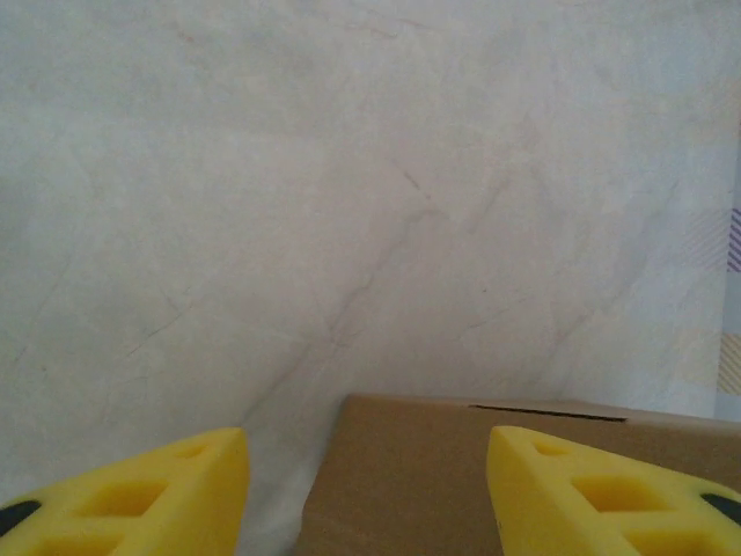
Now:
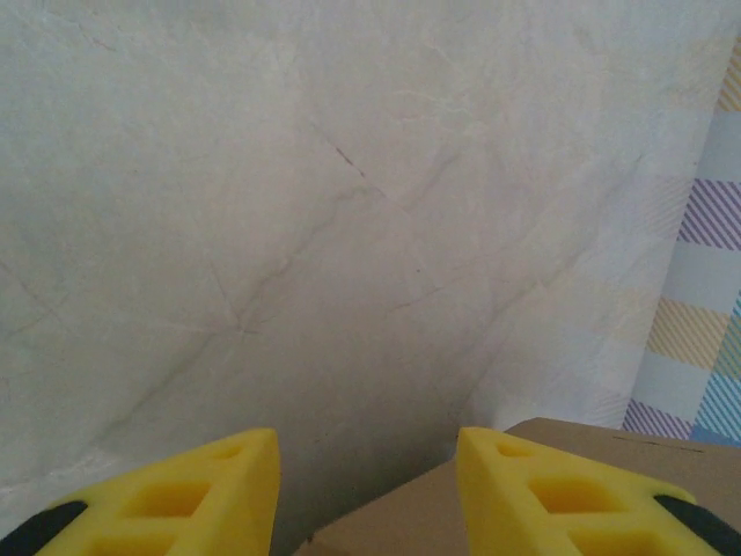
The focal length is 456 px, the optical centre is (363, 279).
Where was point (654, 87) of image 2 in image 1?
[676, 119]
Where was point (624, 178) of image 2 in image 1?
[663, 205]
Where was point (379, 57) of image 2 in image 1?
[434, 95]
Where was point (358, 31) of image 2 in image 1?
[415, 74]
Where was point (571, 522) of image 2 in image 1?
on the gripper
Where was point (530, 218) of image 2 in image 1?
[580, 242]
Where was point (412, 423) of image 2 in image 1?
hidden
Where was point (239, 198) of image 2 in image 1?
[328, 217]
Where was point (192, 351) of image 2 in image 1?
[293, 361]
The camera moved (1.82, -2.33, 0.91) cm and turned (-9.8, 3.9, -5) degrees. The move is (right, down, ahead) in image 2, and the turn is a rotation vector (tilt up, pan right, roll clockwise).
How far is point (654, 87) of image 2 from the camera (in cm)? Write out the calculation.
In image 1: (676, 119)
Lens distortion: small
Without the rotation = (676, 119) rotated by (9.8, -3.9, 5) degrees = (669, 63)
Parallax in y = 63 - 87 = -24 px
Pixels from centre = 63 - 279 = -216 px
Depth = (focal length * move down - pixels from centre * move ahead) / parallax = (456 * (-2.33) - (-216) * 0.91) / (-24) = (-1062.48 - (-196.56)) / (-24) = -865.92 / (-24) = 36.1 cm
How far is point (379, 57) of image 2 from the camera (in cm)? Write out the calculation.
In image 1: (434, 95)
Lens distortion: small
Without the rotation = (434, 95) rotated by (9.8, -3.9, 5) degrees = (428, 5)
Parallax in y = 5 - 57 = -52 px
Pixels from centre = 5 - 279 = -274 px
Depth = (focal length * move down - pixels from centre * move ahead) / parallax = (456 * (-2.33) - (-274) * 0.91) / (-52) = (-1062.48 - (-249.34)) / (-52) = -813.14 / (-52) = 15.6 cm
